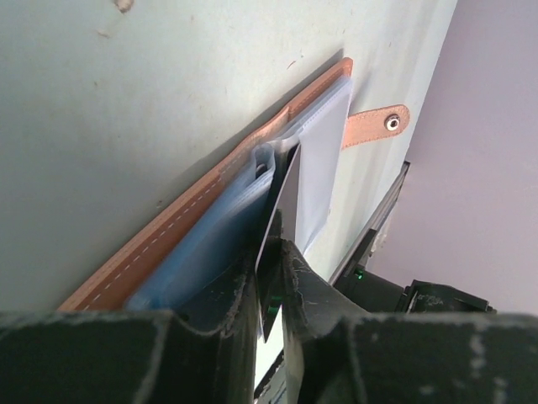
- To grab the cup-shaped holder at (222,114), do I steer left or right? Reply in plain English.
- No cup-shaped holder in view, so I can't say.
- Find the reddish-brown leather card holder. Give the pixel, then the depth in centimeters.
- (167,225), 9 centimetres
